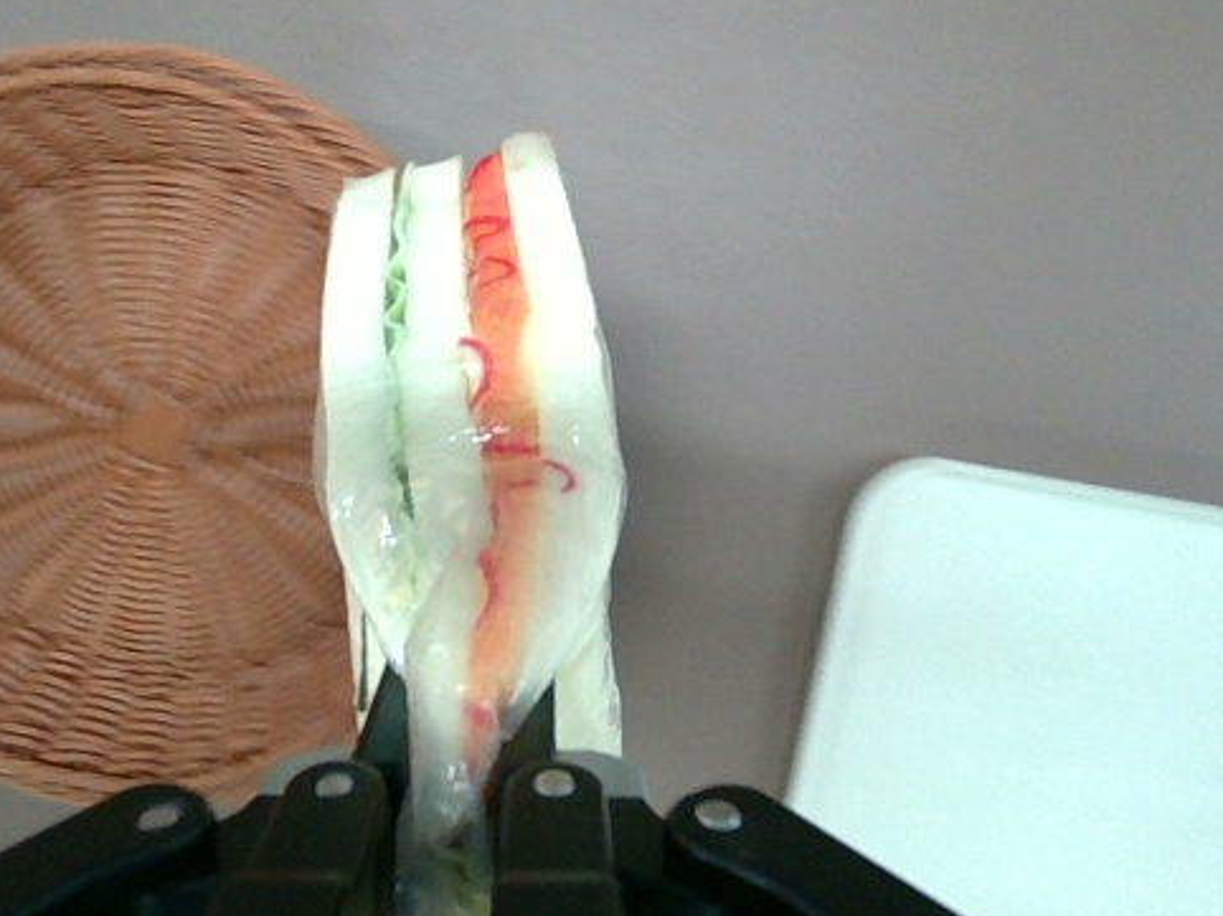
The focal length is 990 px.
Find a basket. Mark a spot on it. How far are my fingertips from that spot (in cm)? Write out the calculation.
Where the fingertips would meet: at (474, 706), depth ≈ 16.3 cm
Basket: at (8, 458), depth ≈ 41.1 cm
Ahead = object depth - fingertip depth = 41.1 - 16.3 = 24.8 cm
Right of the fingertips ≈ -21.4 cm
Down from the fingertips ≈ -2.4 cm
Total distance = √(ahead² + right² + down²) = √(24.8² + (-21.4)² + (-2.4)²) = 32.8 cm
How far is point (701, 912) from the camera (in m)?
0.105
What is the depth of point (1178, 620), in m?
0.423
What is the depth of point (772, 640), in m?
0.430
